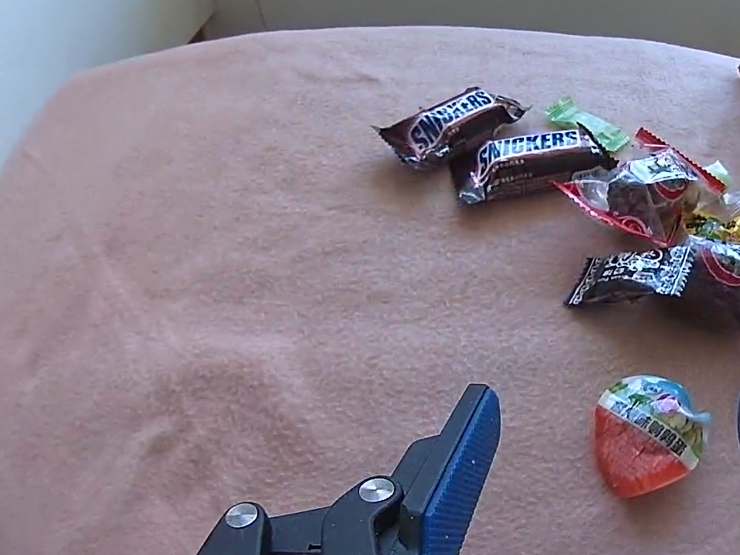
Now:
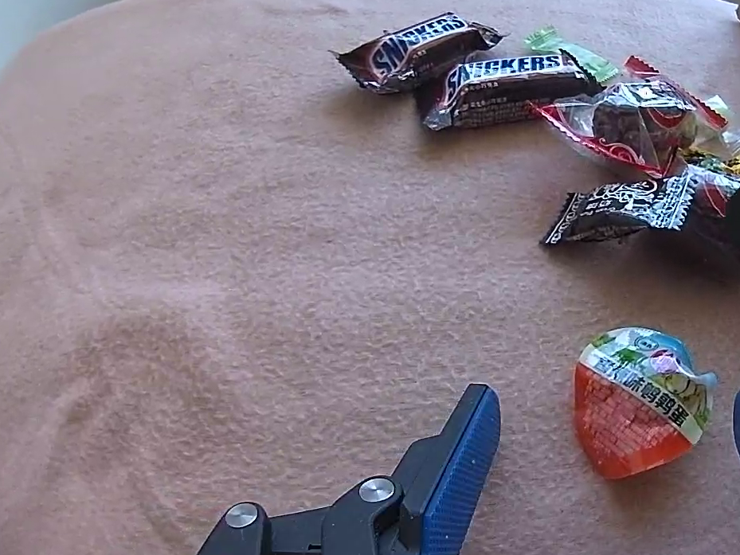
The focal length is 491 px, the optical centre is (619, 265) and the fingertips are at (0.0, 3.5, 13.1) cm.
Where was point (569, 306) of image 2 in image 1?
[590, 357]
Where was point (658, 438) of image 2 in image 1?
[662, 465]
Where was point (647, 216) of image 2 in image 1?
[653, 283]
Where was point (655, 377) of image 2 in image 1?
[660, 416]
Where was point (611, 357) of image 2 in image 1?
[624, 400]
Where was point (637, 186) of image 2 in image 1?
[646, 255]
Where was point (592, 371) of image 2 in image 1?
[609, 412]
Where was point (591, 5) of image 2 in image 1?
[603, 71]
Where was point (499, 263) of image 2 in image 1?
[530, 322]
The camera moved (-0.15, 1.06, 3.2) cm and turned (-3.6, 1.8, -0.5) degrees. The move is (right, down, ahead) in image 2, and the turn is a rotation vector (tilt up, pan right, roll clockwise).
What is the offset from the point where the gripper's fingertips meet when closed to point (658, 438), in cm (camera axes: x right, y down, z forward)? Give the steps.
In image 1: (662, 465)
Lens distortion: too large to triangulate
Depth by eye ~ 12.2 cm
Right of the camera ~ 1.0 cm
Down from the camera ~ 4.5 cm
Offset = (right, down, depth) - fingertips = (1.0, 4.5, 12.2) - (0.0, 3.5, 13.1) = (1.0, 1.0, -0.9) cm
Would closing now pinch that exact spot? yes
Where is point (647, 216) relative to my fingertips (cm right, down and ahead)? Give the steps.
In image 1: (653, 283)
Lens distortion: small
With the camera's turn undone = (653, 283) rotated by (3.6, -1.8, 0.5) degrees = (637, 252)
Parallax in y = 252 - 216 = 36 px
Pixels from centre = 252 - 265 = -13 px
Depth = (focal length * move down - pixels from centre * move ahead) / parallax = (491 * 1.06 - (-13) * 3.2) / 36 = (520.46 - (-41.6)) / 36 = 562.06 / 36 = 15.6 cm
Right of the camera = (x - centre x) * depth / focal length = (647 - 619) * 15.6 / 491 = 0.9 cm
Down from the camera = (y - centre y) * depth / focal length = (216 - 265) * 15.6 / 491 = -1.6 cm
Offset = (right, down, depth) - fingertips = (0.9, -1.6, 15.6) - (0.0, 3.5, 13.1) = (0.9, -5.1, 2.5) cm
Would closing now pinch that exact spot? no
